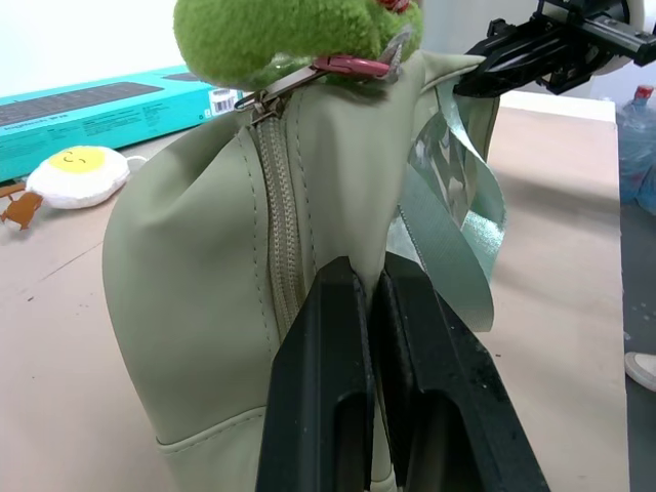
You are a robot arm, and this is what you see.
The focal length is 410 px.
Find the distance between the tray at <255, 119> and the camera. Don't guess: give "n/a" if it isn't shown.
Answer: n/a
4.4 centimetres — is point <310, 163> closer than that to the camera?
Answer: No.
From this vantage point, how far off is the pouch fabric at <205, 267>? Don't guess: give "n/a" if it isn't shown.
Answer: Approximately 10.4 centimetres.
